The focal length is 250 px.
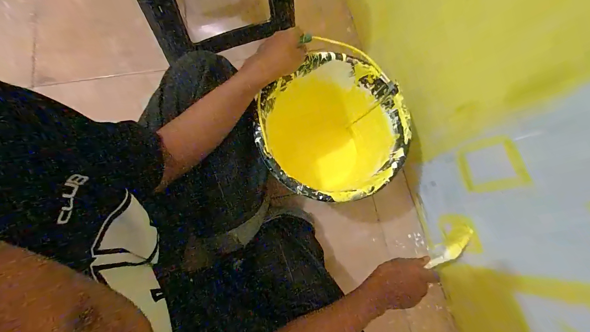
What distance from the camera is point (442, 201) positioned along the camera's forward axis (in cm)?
51.6

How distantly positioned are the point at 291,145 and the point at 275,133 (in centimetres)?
5.4

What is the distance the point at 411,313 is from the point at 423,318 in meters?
0.029

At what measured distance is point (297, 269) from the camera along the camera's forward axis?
0.450 m

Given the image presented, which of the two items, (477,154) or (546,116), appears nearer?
(477,154)

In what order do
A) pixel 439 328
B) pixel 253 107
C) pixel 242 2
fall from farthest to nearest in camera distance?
pixel 242 2 → pixel 439 328 → pixel 253 107

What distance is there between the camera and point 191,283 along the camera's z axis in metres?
0.363

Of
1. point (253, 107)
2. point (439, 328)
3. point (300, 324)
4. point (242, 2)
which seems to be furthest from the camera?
point (242, 2)

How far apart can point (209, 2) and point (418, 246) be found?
890 mm

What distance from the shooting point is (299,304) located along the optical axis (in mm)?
406

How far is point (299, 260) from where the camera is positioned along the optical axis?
1.514 feet

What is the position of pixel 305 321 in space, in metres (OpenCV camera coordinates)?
(0.017, 0.236, 0.378)

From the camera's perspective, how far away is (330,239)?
591mm

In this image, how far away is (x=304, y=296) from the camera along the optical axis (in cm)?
41.7

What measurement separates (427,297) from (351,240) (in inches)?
8.26

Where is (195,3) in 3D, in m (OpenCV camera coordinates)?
(-0.292, -0.479, 0.732)

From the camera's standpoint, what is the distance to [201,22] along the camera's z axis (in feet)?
2.515

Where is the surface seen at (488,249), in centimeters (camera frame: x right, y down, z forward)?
(34.3, 14.7, 44.0)

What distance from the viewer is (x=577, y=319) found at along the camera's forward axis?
32.3cm

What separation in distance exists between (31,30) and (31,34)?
0.033 ft

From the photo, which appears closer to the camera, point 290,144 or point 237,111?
point 237,111

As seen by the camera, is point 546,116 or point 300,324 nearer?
point 300,324

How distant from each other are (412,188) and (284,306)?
410 millimetres
